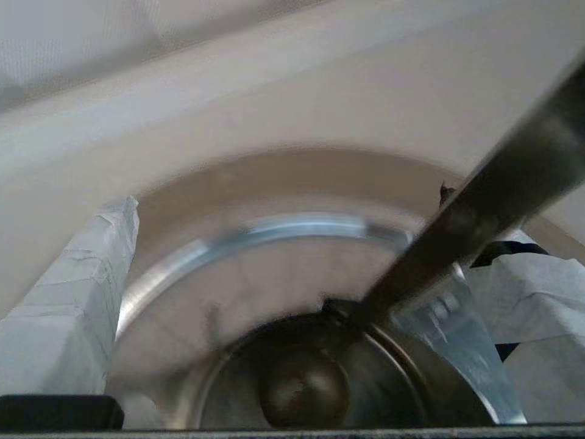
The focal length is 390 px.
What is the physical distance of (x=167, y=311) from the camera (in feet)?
0.58

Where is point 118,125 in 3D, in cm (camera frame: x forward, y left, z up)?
(22.0, 10.1, 5.4)

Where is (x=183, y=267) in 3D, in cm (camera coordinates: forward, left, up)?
(18.2, 5.2, -2.3)

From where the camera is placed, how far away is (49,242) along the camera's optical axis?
196mm

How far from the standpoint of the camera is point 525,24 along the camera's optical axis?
0.23 meters

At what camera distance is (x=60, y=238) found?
0.20 metres

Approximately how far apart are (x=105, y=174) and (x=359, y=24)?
6.60 inches

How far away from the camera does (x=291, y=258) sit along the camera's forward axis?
183 mm

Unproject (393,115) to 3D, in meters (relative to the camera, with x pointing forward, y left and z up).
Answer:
(0.217, -0.054, 0.056)

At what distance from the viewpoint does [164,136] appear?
0.720 feet

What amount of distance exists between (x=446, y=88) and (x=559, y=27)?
0.08 m

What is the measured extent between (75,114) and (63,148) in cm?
2.4

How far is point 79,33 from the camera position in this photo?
0.19 metres

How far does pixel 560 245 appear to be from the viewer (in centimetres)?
18.8

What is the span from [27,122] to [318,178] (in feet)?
0.52

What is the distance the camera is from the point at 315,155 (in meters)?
0.21

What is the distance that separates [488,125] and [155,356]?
0.658 feet
